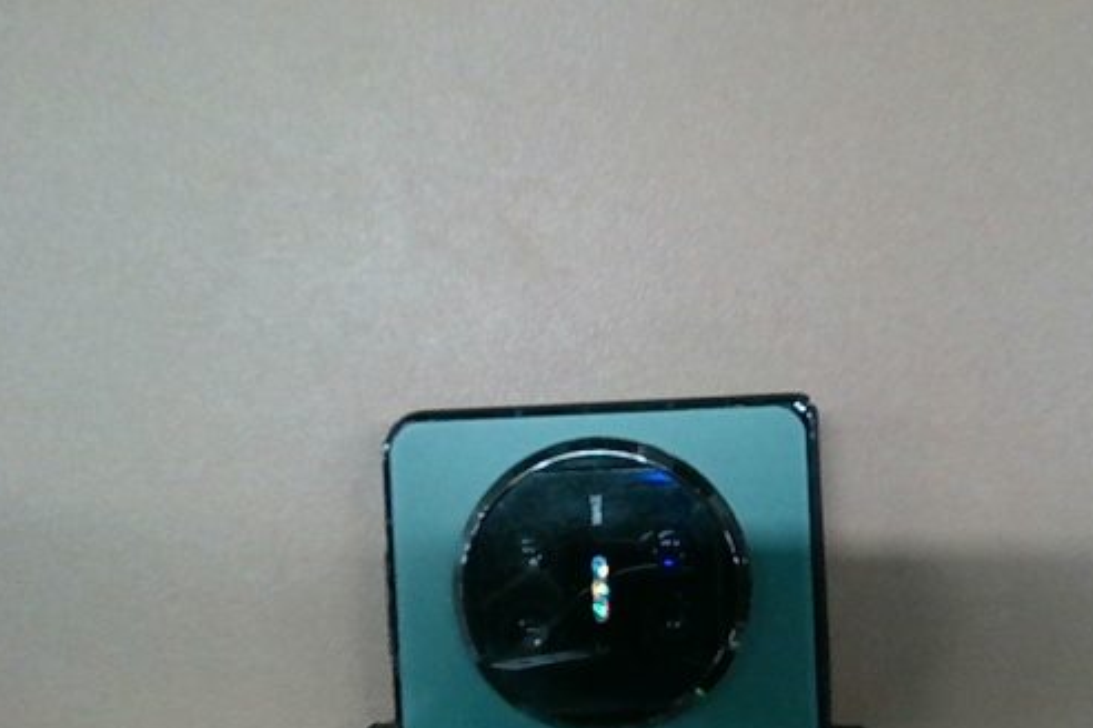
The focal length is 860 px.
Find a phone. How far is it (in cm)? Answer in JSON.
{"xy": [607, 613], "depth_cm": 12.8}
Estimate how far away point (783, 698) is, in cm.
13.2
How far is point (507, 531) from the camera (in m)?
0.129
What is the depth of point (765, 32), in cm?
15.1
